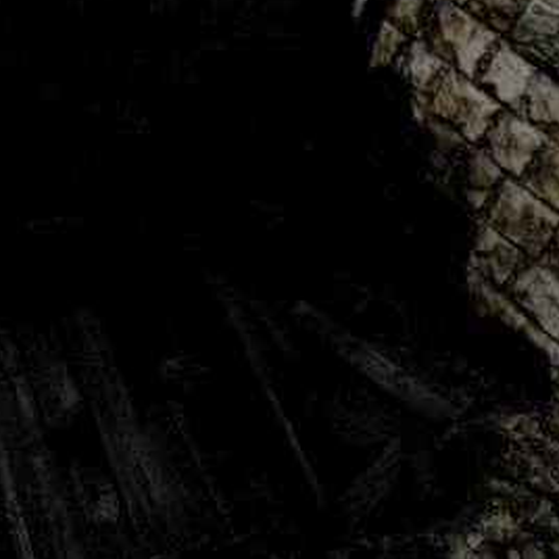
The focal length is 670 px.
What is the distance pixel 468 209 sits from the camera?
5.71 m

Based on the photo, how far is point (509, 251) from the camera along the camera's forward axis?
216 inches

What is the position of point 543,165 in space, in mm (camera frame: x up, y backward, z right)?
(914, -5034, 2108)

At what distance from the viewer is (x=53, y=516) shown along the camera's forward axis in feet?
12.4

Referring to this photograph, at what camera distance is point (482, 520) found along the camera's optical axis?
4550 millimetres

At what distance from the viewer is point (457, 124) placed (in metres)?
5.55

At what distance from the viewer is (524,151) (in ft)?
16.8

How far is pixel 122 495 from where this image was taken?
154 inches

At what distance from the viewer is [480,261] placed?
18.9 ft

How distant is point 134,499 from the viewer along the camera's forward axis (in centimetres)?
390
